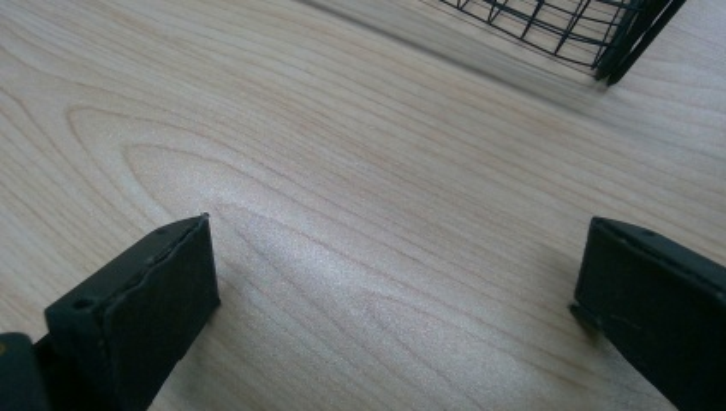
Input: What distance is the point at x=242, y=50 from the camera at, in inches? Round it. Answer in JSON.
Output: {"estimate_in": 5}
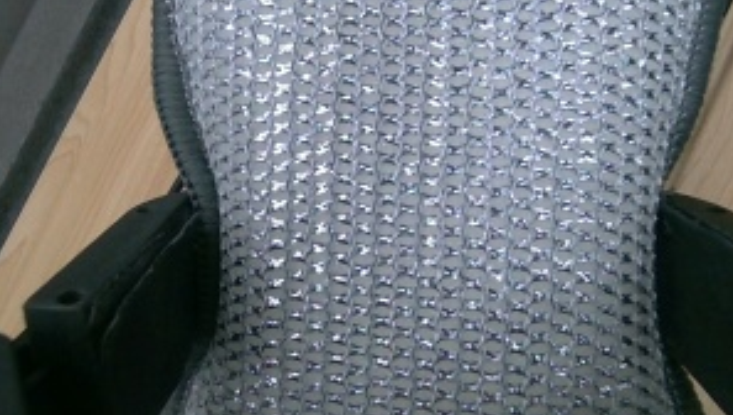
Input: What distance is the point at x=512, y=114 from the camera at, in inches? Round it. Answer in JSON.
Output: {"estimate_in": 3}
